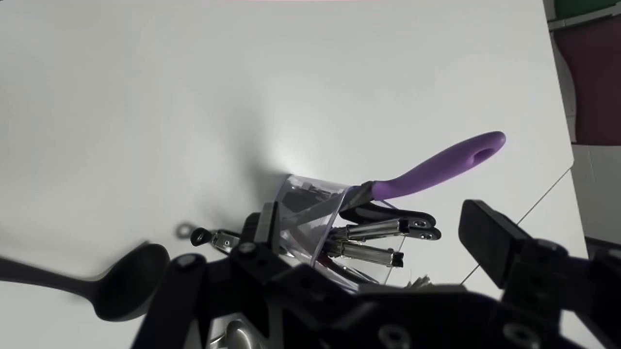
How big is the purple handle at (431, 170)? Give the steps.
True size ≈ 13.5 cm
Edge pixels: (373, 198), (505, 136)
Size in the image = √((505 − 373)² + (198 − 136)²) = 146 px
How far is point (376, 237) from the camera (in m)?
0.380
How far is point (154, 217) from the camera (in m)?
0.413
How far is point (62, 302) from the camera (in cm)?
37.8
